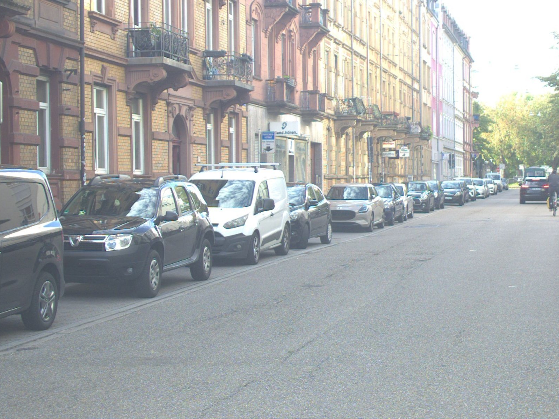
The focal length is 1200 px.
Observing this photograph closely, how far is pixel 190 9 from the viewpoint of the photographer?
33515mm

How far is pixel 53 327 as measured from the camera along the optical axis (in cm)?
1308

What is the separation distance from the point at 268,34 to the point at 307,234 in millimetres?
17006

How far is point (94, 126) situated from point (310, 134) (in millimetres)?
22729

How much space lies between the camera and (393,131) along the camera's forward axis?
69.8 m

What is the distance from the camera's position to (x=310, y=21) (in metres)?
48.7

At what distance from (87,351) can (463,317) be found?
446 cm

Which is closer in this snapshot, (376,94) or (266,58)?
(266,58)

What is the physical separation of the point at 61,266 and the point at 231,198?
10.9 meters

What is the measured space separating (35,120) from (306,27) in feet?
84.9

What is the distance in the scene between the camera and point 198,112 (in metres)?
34.1

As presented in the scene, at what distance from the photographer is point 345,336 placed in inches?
475

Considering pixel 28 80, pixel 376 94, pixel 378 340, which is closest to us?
pixel 378 340

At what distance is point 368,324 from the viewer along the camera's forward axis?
13.0 metres

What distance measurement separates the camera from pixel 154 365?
10.4 m

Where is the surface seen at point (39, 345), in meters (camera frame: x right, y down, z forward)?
(-2.43, 1.37, 12.16)

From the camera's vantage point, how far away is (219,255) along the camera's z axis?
19.3 metres

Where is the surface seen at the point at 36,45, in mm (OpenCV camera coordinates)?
(-4819, -3225, 23766)

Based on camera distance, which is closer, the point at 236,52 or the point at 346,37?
the point at 236,52

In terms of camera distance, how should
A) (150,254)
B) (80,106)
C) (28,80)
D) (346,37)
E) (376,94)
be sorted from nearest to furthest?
1. (150,254)
2. (28,80)
3. (80,106)
4. (346,37)
5. (376,94)

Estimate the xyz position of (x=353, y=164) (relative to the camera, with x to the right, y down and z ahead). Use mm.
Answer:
(3628, -2206, 58882)

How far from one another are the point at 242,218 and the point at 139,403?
1333cm

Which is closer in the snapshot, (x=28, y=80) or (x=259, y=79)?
(x=28, y=80)
